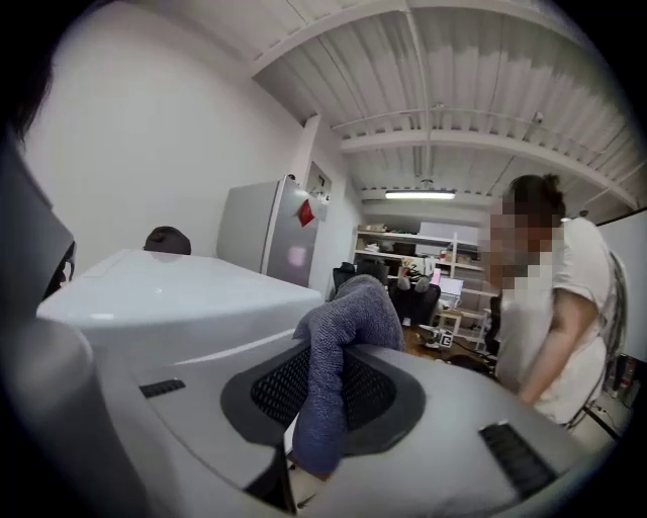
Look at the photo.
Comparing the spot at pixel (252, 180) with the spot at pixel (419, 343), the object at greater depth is the spot at pixel (252, 180).
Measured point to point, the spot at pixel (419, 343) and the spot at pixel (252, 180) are 172.4 cm apart.
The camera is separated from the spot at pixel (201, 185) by 85.9 cm.
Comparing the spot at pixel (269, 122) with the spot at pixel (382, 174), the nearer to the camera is the spot at pixel (269, 122).
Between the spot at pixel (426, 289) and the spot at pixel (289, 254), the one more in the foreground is the spot at pixel (289, 254).
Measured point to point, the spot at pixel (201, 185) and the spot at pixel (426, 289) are 194.4 cm apart.
